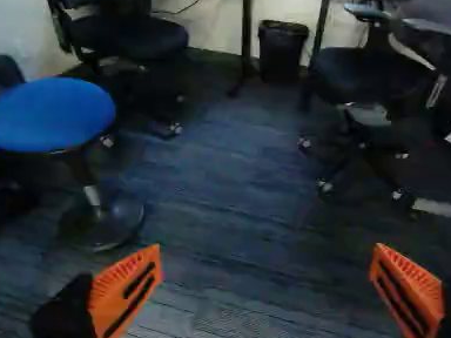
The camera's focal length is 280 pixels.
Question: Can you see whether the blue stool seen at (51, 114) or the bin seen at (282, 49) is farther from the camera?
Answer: The bin, by depth.

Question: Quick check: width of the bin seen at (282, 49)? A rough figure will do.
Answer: Somewhere near 31 cm.

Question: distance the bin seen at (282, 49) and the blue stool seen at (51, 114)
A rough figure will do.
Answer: I get 174 cm.

